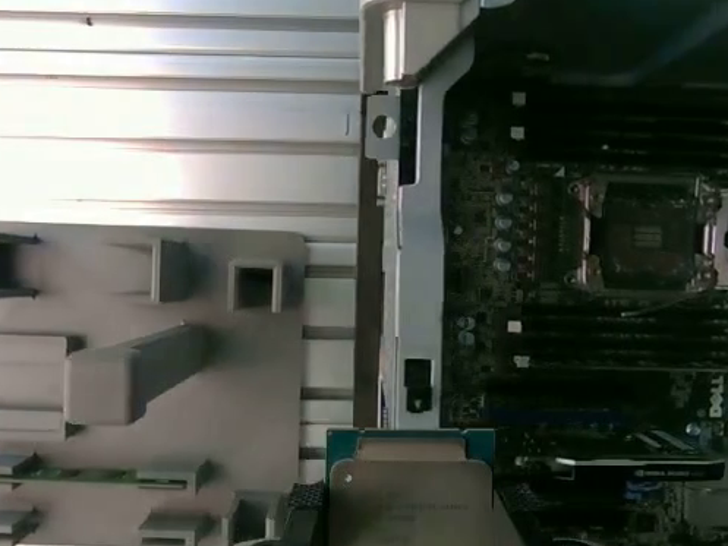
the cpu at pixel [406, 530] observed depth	0.14 metres
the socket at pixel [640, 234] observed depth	0.36 metres
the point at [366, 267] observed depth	0.36 metres
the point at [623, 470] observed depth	0.29 metres
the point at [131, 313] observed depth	0.37 metres
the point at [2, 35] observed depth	0.37 metres
